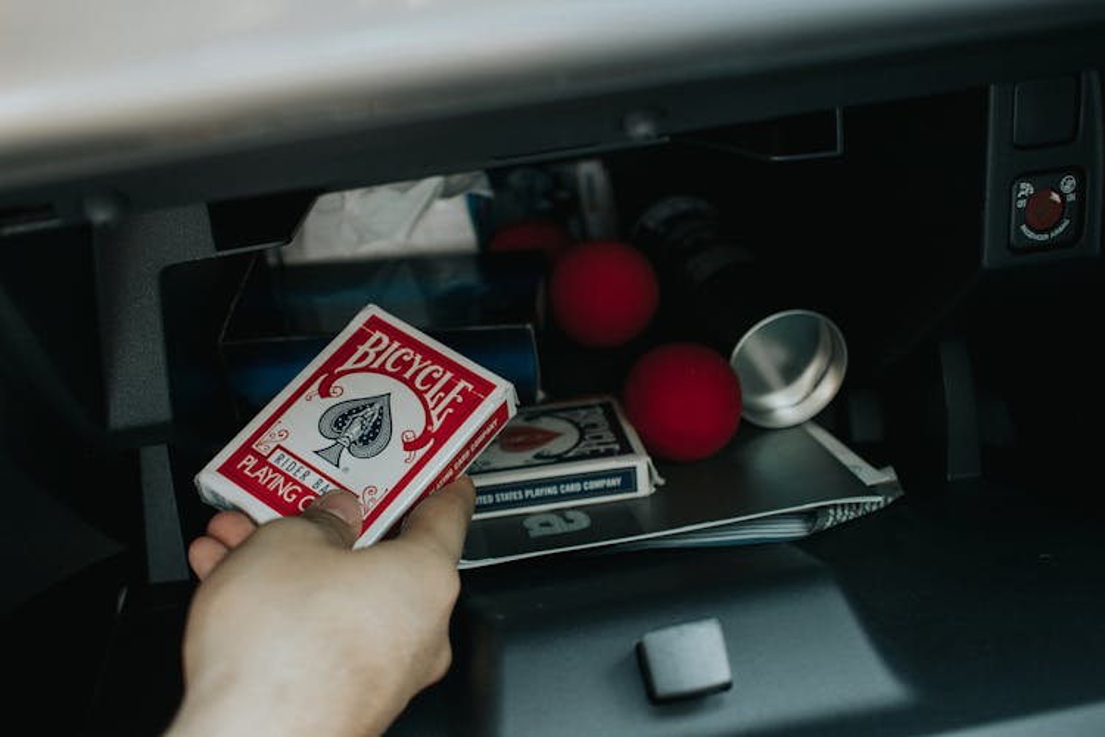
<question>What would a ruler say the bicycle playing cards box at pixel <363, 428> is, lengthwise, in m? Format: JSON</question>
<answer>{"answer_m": 0.113}</answer>
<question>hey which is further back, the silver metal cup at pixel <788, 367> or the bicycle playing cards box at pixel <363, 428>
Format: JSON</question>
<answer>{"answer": "silver metal cup"}</answer>
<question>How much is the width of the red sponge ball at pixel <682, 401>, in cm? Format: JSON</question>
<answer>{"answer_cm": 4.6}</answer>
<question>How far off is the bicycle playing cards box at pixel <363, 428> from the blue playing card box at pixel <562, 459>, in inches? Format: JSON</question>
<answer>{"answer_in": 3.2}</answer>
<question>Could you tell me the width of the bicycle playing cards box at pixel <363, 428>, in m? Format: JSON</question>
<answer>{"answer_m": 0.066}</answer>
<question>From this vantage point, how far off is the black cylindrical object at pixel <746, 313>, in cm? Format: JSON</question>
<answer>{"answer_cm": 64.1}</answer>
